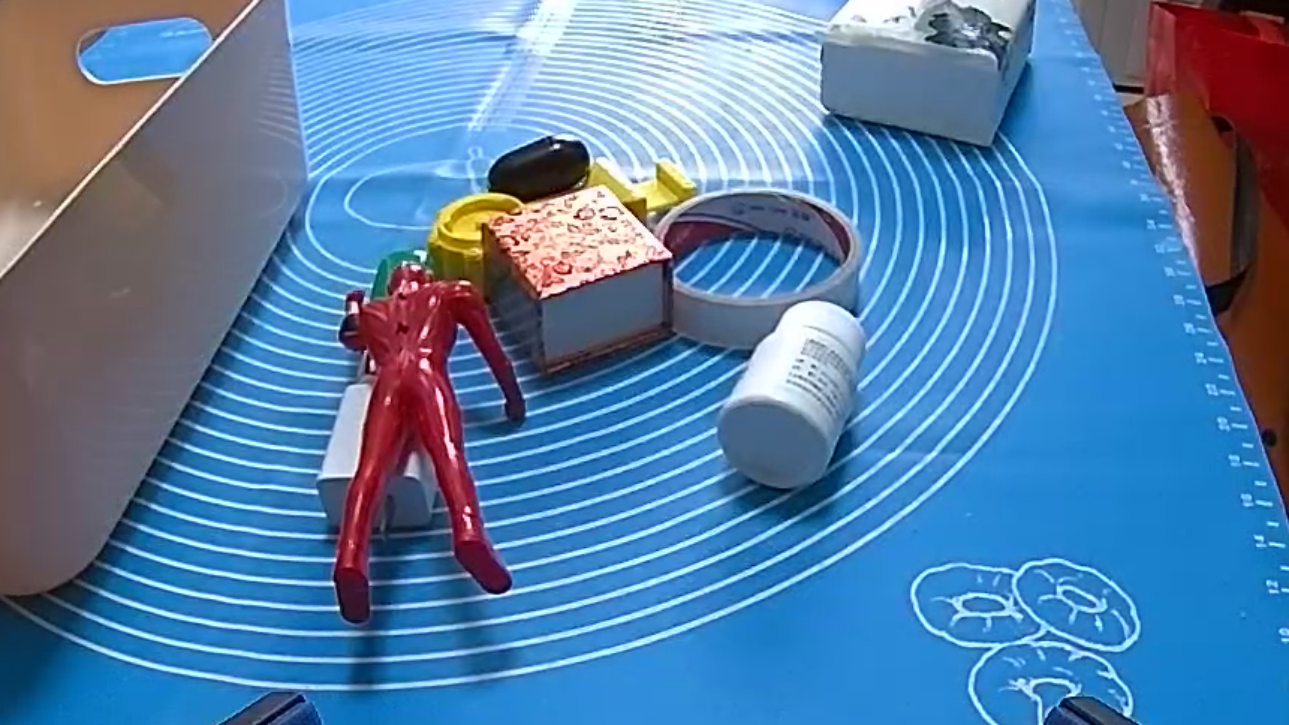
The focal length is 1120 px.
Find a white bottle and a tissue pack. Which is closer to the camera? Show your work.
White bottle: at (782, 420), depth ≈ 33.5 cm
Tissue pack: at (915, 62), depth ≈ 50.1 cm
Depths: 33.5 < 50.1
Closer: white bottle
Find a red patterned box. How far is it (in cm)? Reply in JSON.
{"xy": [574, 265], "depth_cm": 38.3}
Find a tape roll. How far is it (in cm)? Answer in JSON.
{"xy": [741, 210], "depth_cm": 45.5}
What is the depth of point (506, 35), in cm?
62.3
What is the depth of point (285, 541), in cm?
33.9
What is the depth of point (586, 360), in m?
0.397
